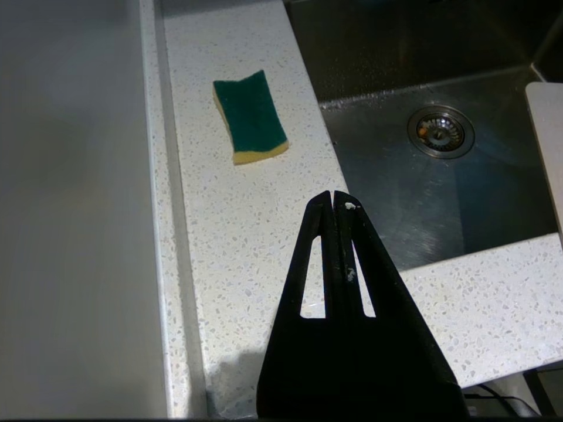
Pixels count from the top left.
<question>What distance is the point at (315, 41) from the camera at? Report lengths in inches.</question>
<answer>23.4</answer>
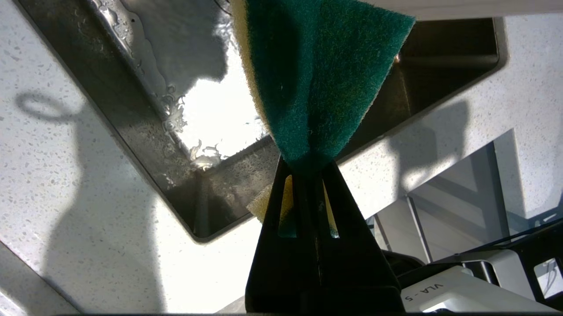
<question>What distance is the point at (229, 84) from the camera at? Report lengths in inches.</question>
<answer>20.9</answer>
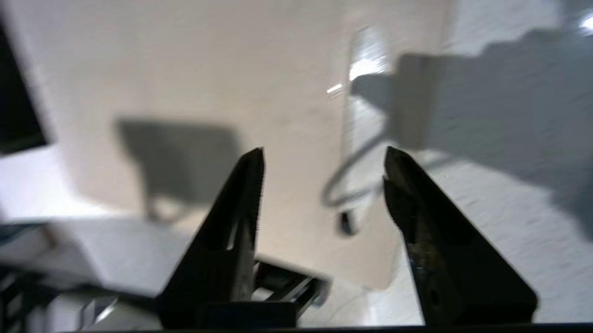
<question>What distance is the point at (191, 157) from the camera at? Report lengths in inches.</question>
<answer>9.5</answer>
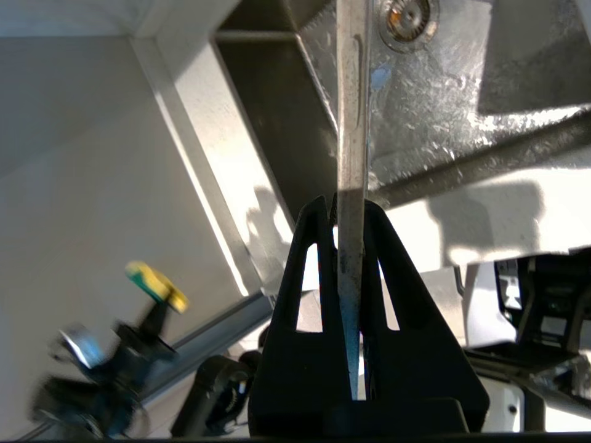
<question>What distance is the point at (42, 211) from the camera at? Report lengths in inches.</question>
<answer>29.1</answer>
